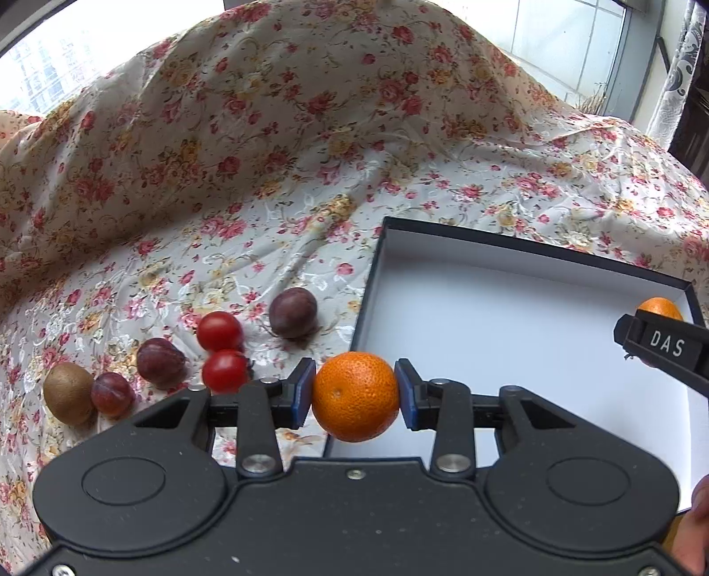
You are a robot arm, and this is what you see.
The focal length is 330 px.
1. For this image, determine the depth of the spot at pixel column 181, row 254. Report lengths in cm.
30 cm
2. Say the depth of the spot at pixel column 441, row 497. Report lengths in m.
0.05 m
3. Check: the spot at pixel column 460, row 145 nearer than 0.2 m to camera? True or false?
False
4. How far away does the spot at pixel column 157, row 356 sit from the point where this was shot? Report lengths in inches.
8 in
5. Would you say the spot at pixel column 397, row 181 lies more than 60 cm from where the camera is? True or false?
False
